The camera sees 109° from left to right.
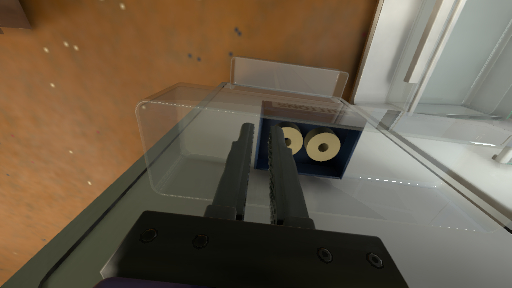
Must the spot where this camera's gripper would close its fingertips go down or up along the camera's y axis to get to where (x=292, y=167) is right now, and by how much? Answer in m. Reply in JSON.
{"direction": "down", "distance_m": 0.024}

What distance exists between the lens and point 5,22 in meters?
0.61

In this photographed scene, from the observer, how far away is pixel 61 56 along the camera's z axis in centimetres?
72.1

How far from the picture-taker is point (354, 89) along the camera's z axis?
2.225 feet

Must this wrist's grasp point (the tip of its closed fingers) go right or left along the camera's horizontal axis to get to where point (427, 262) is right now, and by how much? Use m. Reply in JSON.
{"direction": "right", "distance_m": 0.145}

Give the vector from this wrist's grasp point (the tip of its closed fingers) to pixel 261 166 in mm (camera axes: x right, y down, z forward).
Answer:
(2, 38, 59)

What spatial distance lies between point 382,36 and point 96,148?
4.299 ft

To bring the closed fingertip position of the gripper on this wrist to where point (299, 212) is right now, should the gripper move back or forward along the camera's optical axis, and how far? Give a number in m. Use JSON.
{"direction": "back", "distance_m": 0.088}

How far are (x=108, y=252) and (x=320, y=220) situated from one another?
0.597 feet

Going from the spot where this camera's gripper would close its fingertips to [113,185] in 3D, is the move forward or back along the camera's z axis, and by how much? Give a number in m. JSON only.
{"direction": "forward", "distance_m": 0.022}

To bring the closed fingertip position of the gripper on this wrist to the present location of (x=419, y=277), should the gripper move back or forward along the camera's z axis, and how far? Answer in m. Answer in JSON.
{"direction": "back", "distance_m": 0.020}

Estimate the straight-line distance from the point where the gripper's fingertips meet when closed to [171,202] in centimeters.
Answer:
11.4

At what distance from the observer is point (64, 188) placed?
1075mm

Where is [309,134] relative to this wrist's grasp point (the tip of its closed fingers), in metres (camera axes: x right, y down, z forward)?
(0.058, -0.001, 0.048)

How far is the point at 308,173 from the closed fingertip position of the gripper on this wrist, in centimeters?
9.5

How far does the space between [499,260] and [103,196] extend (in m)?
0.38

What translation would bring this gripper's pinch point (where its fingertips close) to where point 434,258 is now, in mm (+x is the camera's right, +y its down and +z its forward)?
(155, 113, -4)

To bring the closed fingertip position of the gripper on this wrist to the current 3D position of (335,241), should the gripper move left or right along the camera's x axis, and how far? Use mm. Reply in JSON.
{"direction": "right", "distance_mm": 20}

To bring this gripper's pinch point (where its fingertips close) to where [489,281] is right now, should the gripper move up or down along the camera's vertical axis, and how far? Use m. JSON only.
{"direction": "down", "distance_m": 0.125}

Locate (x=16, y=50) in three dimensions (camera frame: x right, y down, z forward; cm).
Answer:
(-93.9, -36.7, 71.7)
